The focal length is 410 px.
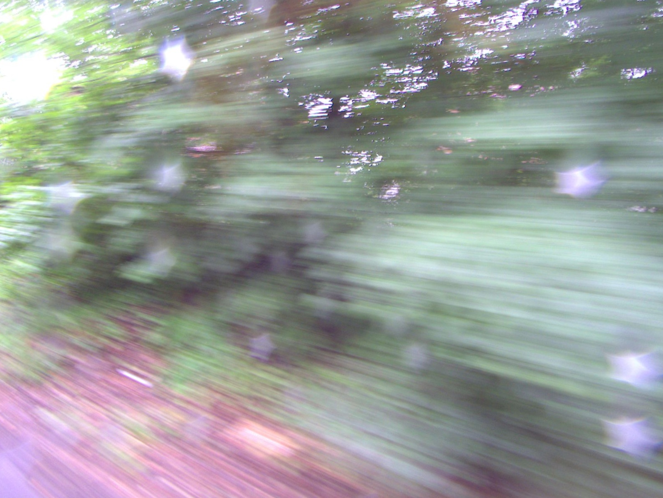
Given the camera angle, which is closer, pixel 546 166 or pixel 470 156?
pixel 546 166

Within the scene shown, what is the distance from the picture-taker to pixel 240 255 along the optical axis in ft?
14.9

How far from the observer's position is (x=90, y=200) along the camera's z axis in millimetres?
5617

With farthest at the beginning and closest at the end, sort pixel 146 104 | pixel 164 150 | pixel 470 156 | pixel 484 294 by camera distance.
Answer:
pixel 164 150, pixel 146 104, pixel 470 156, pixel 484 294

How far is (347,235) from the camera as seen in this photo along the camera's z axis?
3154 mm

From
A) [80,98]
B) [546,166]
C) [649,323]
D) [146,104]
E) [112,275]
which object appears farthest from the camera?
[112,275]

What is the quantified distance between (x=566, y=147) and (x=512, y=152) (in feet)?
1.33

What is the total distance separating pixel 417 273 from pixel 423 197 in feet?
4.98

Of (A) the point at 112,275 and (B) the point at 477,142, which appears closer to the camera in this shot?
(B) the point at 477,142

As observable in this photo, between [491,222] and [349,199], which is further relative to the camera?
[349,199]

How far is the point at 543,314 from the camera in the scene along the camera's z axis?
1.57 meters

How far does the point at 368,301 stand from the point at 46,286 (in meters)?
4.16

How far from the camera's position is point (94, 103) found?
5.25m

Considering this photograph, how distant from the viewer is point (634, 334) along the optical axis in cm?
146

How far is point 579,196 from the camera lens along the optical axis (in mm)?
2130

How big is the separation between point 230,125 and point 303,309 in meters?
1.71

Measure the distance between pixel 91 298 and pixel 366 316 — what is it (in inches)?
143

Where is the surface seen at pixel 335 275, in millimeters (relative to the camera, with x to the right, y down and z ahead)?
(40, 252, 3982)

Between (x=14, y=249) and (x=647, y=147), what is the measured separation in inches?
235

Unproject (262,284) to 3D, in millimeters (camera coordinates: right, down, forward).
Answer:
(-721, 362, 4296)

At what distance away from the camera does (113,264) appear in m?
5.41

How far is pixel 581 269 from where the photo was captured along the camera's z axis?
1.72 metres

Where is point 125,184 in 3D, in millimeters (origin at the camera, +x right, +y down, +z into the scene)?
(-2276, -676, 4559)
